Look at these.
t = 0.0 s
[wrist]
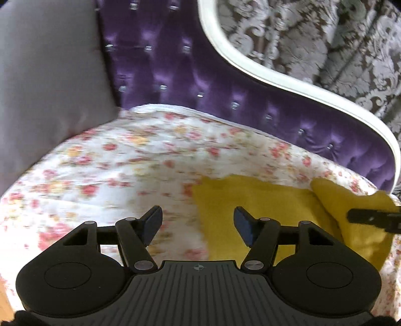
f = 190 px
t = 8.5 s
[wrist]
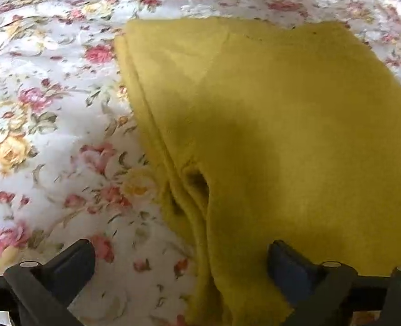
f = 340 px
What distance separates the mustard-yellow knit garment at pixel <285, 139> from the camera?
In camera coordinates, the mustard-yellow knit garment at pixel <285, 139> has a depth of 0.182 m.

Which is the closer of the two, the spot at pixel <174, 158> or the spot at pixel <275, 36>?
Looking at the spot at pixel <174, 158> and the spot at pixel <275, 36>, the camera sits closer to the spot at pixel <174, 158>.

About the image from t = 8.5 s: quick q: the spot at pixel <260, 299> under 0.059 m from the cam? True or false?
False

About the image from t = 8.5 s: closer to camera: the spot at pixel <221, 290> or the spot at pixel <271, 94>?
Between the spot at pixel <221, 290> and the spot at pixel <271, 94>, the one that comes first in depth is the spot at pixel <221, 290>.

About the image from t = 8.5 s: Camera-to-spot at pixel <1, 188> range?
The depth at the spot at pixel <1, 188> is 0.175 m.

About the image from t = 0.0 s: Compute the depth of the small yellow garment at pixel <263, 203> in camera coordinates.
The small yellow garment at pixel <263, 203> has a depth from the camera of 0.279 m.

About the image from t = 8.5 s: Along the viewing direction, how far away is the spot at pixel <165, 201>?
The spot at pixel <165, 201> is at a depth of 0.178 m.

